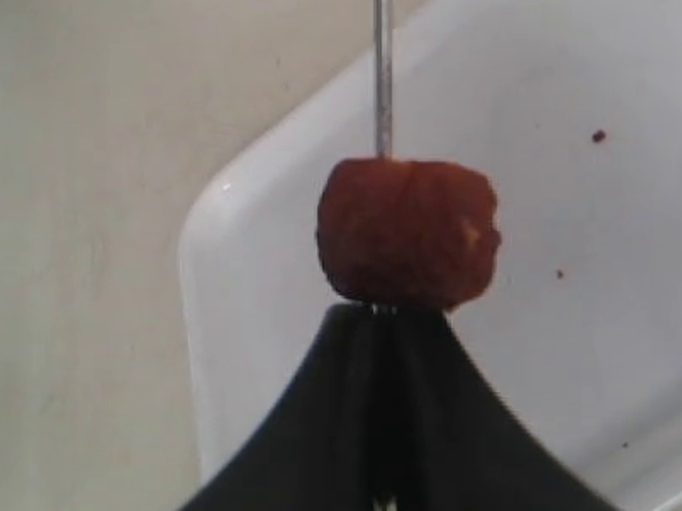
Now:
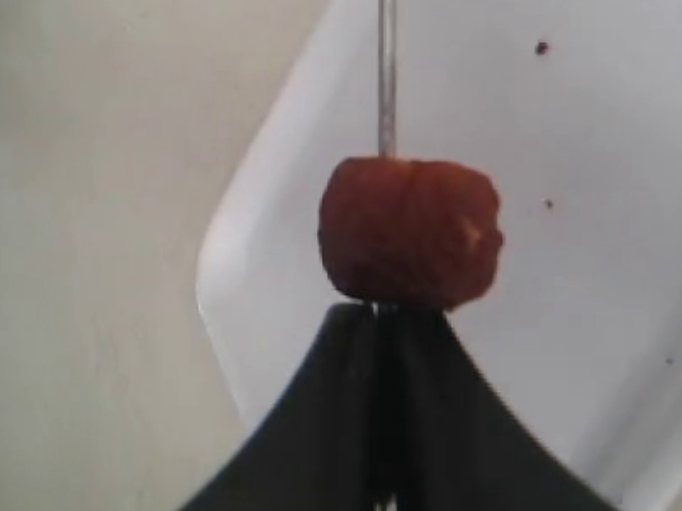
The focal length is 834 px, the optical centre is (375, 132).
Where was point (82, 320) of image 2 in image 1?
[40, 219]
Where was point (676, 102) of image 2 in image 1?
out of view
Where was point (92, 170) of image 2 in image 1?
[96, 85]
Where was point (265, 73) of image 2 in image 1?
[309, 61]
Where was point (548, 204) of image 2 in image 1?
[553, 273]
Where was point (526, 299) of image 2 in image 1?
[505, 347]
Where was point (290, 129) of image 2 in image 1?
[322, 121]
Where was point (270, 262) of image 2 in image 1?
[260, 232]
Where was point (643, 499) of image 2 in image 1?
out of view
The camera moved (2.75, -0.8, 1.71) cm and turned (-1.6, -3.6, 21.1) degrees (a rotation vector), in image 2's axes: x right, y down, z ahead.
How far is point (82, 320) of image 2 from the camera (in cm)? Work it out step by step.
In image 1: (40, 219)
Lens distortion: small
Corrected for the turn = (40, 219) rotated by (1.6, 3.6, -21.1) degrees = (147, 297)
Disparity in x = 147 - 82 = 65 px
Pixels from centre = 147 - 375 = -228 px
Depth = (focal length * move right - pixels from centre * move ahead) / disparity = (834 * 2.75 - (-228) * 1.71) / 65 = (2293.5 - (-389.88)) / 65 = 2683.38 / 65 = 41.3 cm
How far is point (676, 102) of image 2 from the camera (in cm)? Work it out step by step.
In image 1: out of view, so can't triangulate
Depth ~ 18.0 cm
